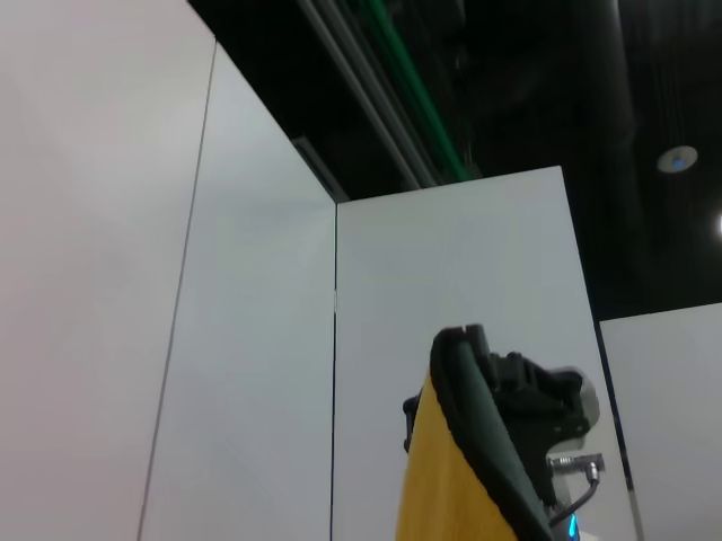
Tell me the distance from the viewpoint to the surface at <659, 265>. 178.1 in
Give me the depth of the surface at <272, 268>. 37.6 in
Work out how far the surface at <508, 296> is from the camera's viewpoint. 41.8 in
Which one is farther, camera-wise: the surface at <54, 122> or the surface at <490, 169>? The surface at <490, 169>
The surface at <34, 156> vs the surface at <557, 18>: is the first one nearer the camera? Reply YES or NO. YES
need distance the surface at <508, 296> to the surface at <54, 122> 27.5 in
